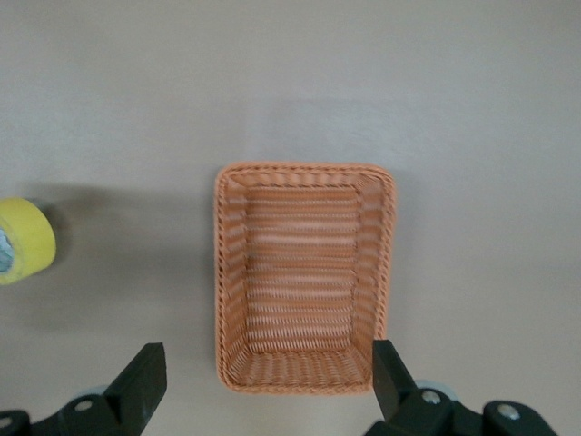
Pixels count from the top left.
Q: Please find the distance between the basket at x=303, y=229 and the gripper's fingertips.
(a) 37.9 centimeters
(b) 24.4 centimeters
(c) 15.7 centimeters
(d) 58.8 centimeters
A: a
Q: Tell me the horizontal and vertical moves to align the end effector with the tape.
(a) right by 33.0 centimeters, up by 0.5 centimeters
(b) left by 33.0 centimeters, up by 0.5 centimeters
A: b
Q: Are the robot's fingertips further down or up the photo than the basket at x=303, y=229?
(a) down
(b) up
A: a
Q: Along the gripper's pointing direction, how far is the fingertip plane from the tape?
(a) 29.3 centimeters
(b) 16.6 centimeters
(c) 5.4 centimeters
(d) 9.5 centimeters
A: a
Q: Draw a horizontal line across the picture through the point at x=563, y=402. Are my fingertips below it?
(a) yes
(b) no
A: b
